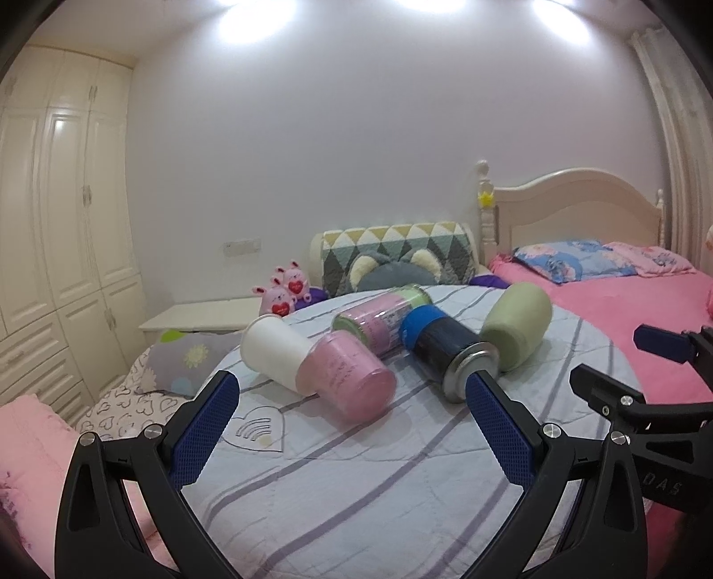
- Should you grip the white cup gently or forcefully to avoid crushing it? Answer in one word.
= Gently
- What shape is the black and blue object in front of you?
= It is a cylinder, like a can lying on its side.
- i need the depth for the pink-and-green cup located at <379, 319>
Answer in centimetres. No need to be exact. Number only.
= 31
- Please determine how far apart the pink-and-green cup located at <379, 319> and the striped cloth located at <357, 468> are. Answer in centimetres. No need to be exact. Number only.
= 17
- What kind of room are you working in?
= It looks like a bedroom, with a bed against the wall and tall built-in wardrobes.
